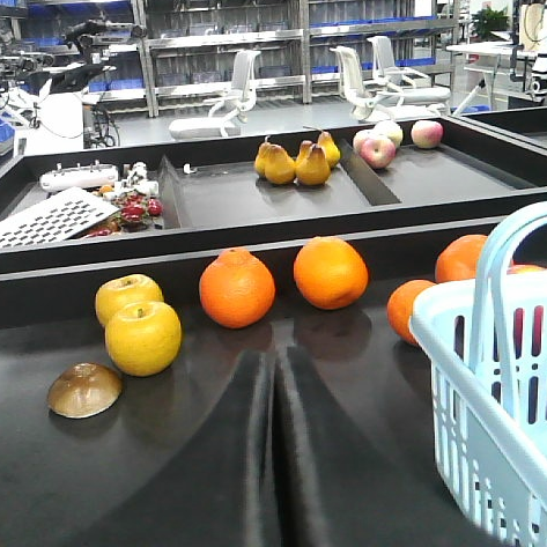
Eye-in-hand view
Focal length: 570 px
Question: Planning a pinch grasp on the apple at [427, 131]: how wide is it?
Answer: 8.2 cm

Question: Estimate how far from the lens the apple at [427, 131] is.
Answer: 149.0 cm

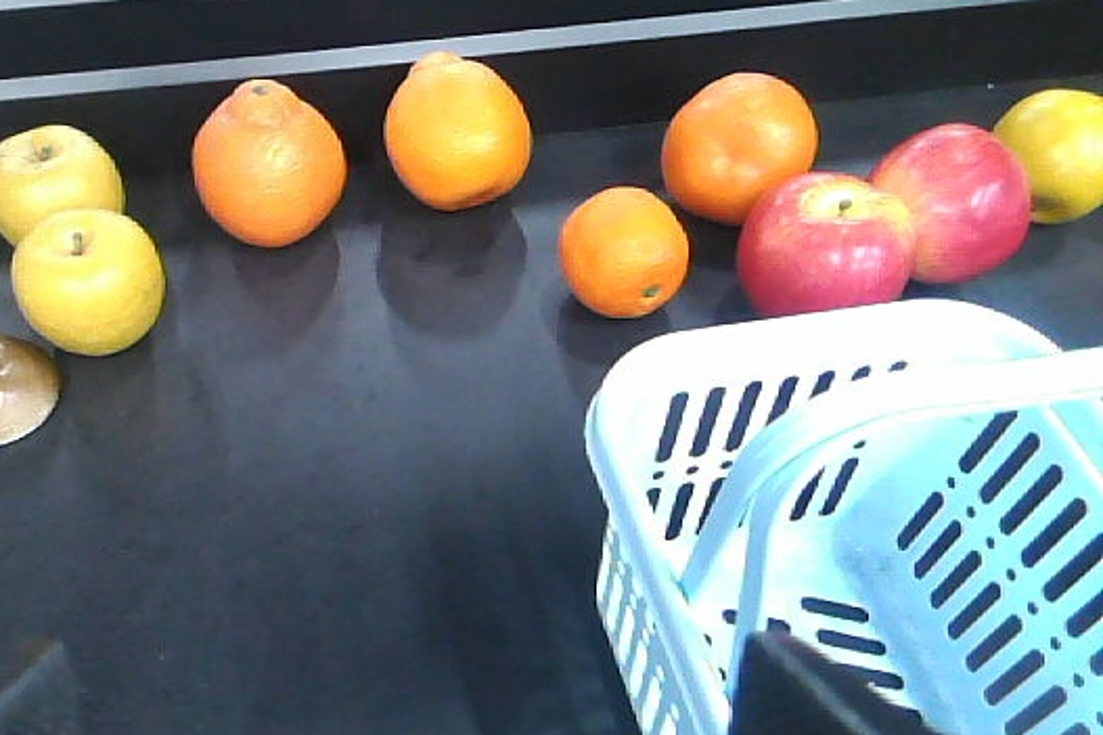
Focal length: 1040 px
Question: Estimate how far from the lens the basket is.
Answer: 51.1 cm

